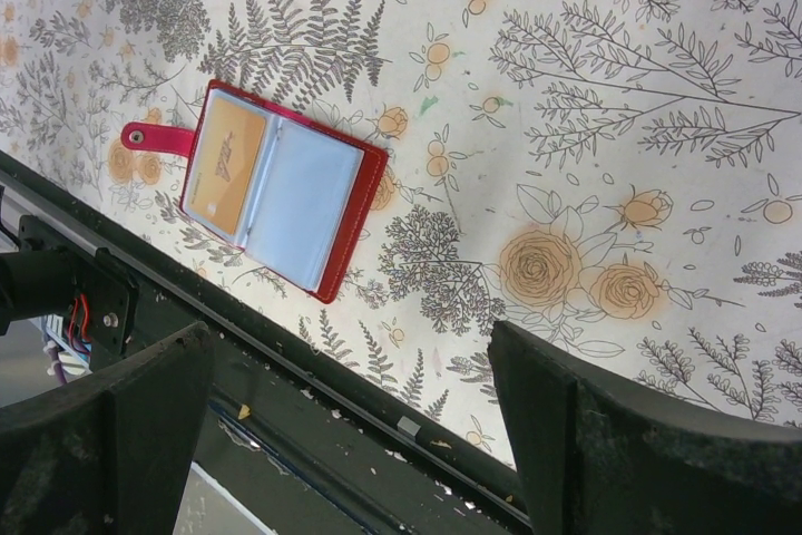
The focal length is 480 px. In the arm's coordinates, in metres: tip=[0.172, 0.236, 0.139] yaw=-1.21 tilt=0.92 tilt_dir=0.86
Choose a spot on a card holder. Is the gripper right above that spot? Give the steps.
Card holder: at (282, 175)
Where the gripper would land: (486, 285)
Error right in the picture: about -0.131 m
Error up in the picture: about 0.066 m
Picture right, in the arm's axes = (cos(yaw), sin(yaw)) = (cos(-1.21), sin(-1.21)) = (0.353, -0.936)
Picture up, in the arm's axes = (-sin(yaw), cos(yaw)) = (0.936, 0.353)
Move = error right * picture right + error up * picture up = -0.131 * (0.353, -0.936) + 0.066 * (0.936, 0.353) = (0.016, 0.146) m
Target = tip + move = (0.172, 0.236) + (0.016, 0.146) = (0.188, 0.382) m
Length of the move = sqrt(0.016^2 + 0.146^2) = 0.147 m
Lined up (within 0.02 m)? 0.147 >= 0.02, so no
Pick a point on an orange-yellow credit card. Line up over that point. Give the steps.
Orange-yellow credit card: at (233, 125)
Where the gripper would land: (486, 285)
Error right in the picture: about -0.174 m
Error up in the picture: about 0.102 m
Picture right, in the arm's axes = (cos(yaw), sin(yaw)) = (cos(-1.21), sin(-1.21)) = (0.353, -0.936)
Picture up, in the arm's axes = (-sin(yaw), cos(yaw)) = (0.936, 0.353)
Move = error right * picture right + error up * picture up = -0.174 * (0.353, -0.936) + 0.102 * (0.936, 0.353) = (0.034, 0.199) m
Target = tip + move = (0.172, 0.236) + (0.034, 0.199) = (0.206, 0.435) m
Length of the move = sqrt(0.034^2 + 0.199^2) = 0.202 m
Lined up before the move (within 0.02 m)? 0.202 >= 0.02, so no
